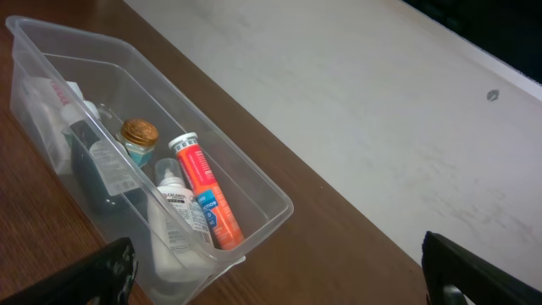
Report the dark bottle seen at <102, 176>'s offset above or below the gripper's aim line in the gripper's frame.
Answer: The gripper should go 5.4 cm down.
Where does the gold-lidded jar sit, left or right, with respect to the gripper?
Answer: Left.
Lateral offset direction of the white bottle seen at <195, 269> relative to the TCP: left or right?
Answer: My answer: left.
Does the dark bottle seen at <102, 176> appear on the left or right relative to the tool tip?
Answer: Left, that's it.
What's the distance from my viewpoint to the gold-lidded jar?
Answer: It's about 31.6 cm away.
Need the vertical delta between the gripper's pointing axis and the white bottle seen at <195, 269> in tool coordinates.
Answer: 11.0 cm down in the wrist view.
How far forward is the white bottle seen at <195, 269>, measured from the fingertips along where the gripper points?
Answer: Something like 9.1 cm.
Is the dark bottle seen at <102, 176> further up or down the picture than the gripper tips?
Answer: In the picture, the dark bottle seen at <102, 176> appears further up.
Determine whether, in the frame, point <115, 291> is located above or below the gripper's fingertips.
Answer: Point <115, 291> appears below the gripper's fingertips in the frame.
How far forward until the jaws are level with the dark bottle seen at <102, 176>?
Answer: 14.6 cm.
